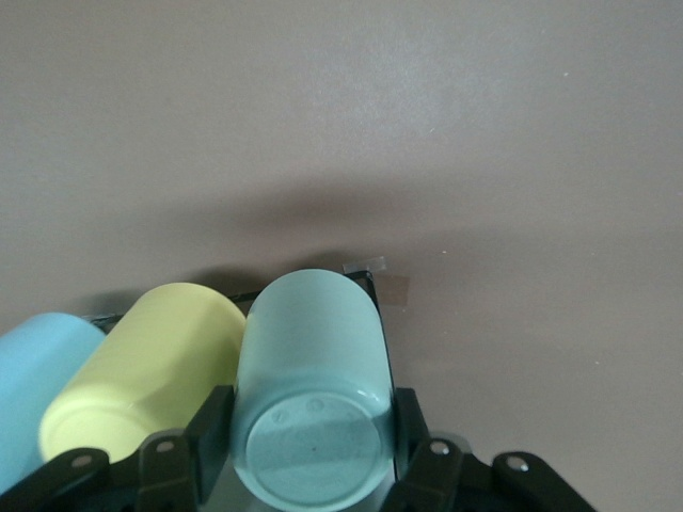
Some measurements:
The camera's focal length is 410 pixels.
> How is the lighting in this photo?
The lighting is rather dim and uneven, with soft shadows on the wall above the cups.
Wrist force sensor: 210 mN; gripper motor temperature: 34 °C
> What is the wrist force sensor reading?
The wrist force sensor reads 210 mN.
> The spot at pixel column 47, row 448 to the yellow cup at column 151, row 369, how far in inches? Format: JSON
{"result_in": 1.9}
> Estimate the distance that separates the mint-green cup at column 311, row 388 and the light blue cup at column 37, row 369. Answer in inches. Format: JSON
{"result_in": 5.6}
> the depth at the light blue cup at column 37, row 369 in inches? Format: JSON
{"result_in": 7.4}
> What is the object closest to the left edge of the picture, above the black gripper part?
A blue plastic cup
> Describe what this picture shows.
Three pastel plastic cups in blue, yellow and mint green sit in a row against a plain greyish wall, with black gripper parts along the bottom edge.
